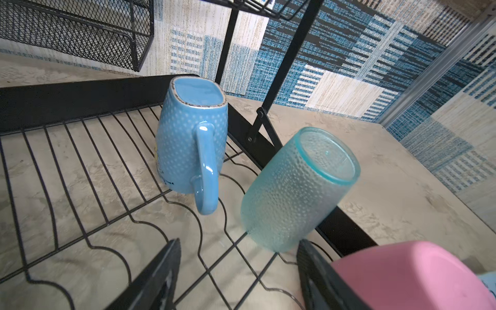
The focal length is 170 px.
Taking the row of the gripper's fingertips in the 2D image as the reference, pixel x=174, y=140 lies above it.
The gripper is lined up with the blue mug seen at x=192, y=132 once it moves 4.2 centimetres to the left and 3.2 centimetres up.
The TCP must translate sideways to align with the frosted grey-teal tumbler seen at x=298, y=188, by 4.8 centimetres to the right.
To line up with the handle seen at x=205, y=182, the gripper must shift left.
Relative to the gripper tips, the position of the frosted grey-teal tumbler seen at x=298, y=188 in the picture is higher.
